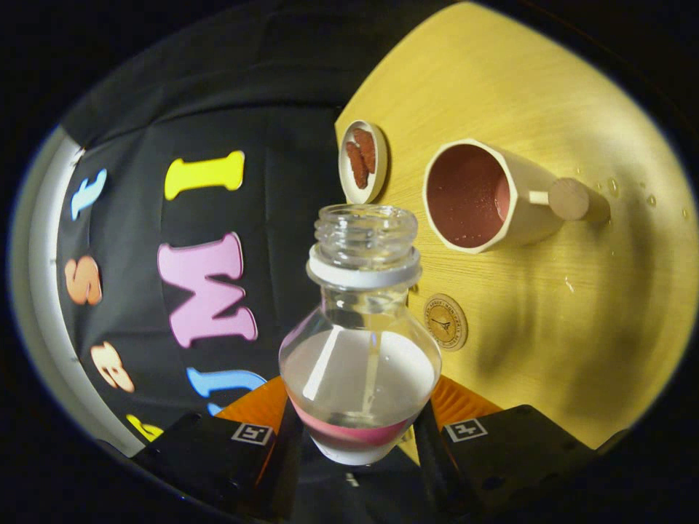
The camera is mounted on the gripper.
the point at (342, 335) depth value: 78 mm
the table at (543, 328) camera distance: 162 mm
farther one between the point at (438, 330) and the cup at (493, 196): the point at (438, 330)
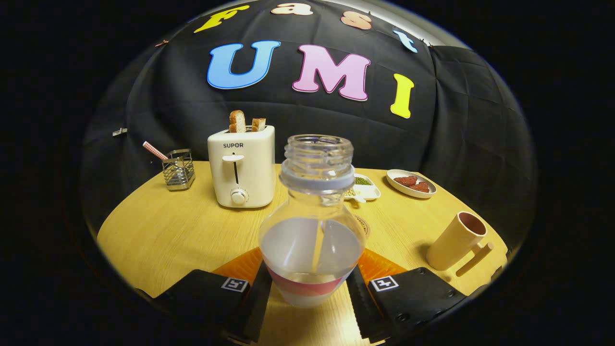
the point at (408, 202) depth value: 405 mm
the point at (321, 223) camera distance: 77 mm
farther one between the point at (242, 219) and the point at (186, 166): the point at (186, 166)
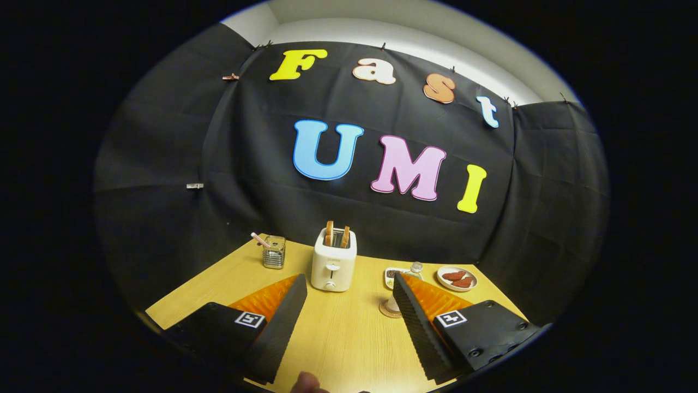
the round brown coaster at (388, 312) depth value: 415 mm
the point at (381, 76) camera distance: 778 mm
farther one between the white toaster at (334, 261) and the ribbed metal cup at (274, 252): the ribbed metal cup
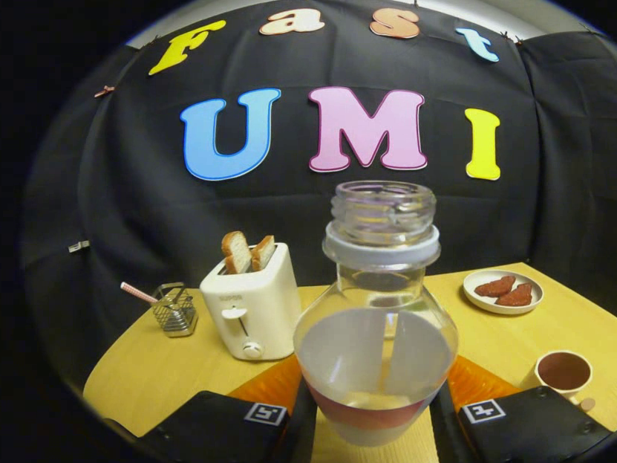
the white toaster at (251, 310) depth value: 320 mm
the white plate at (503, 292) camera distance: 395 mm
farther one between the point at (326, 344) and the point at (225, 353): the point at (225, 353)
